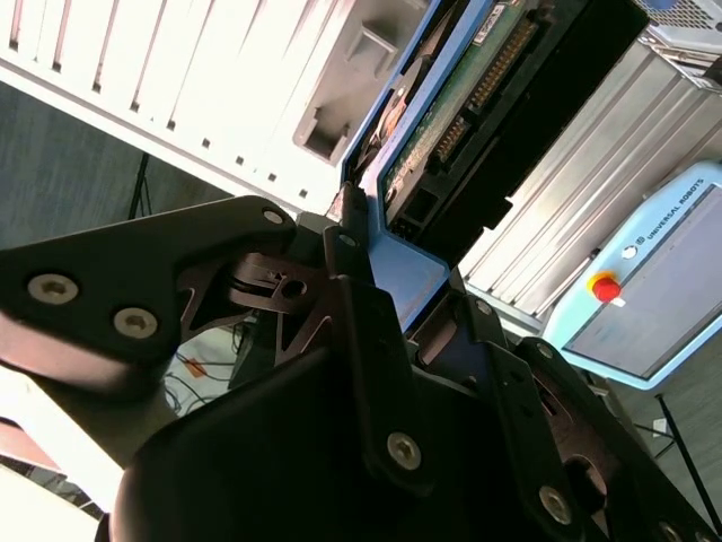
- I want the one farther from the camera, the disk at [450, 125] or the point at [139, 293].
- The disk at [450, 125].
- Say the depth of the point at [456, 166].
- 121 mm.
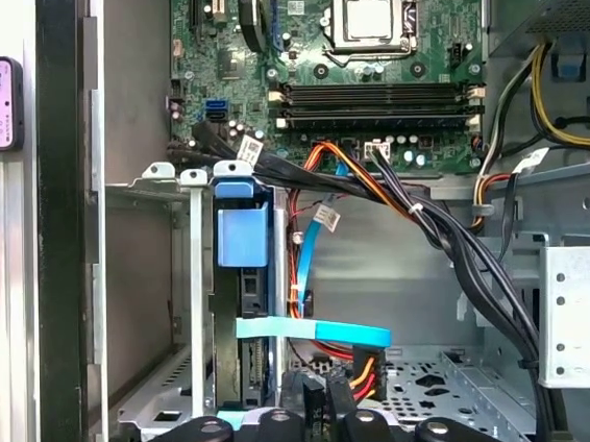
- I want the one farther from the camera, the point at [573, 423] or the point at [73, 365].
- The point at [573, 423].
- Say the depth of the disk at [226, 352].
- 192 mm.
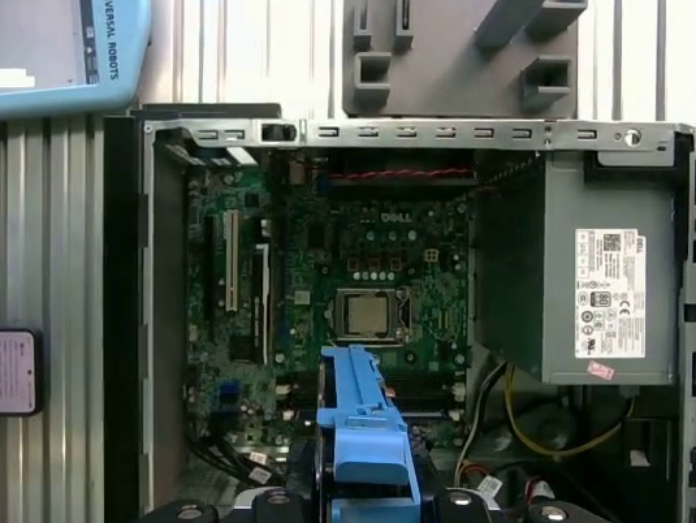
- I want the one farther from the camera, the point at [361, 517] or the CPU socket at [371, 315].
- The CPU socket at [371, 315].
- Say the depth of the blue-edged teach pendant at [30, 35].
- 420 mm.
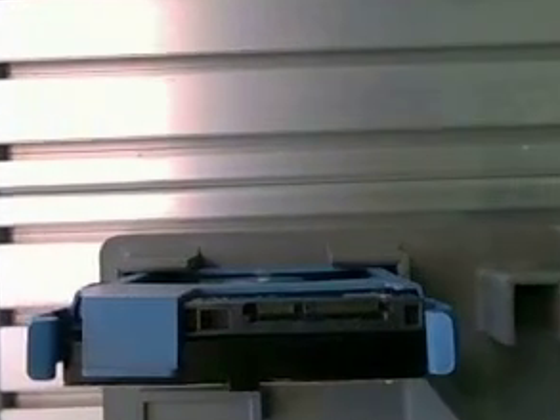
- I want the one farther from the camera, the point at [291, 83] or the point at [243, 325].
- The point at [291, 83].
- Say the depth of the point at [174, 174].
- 366 mm.
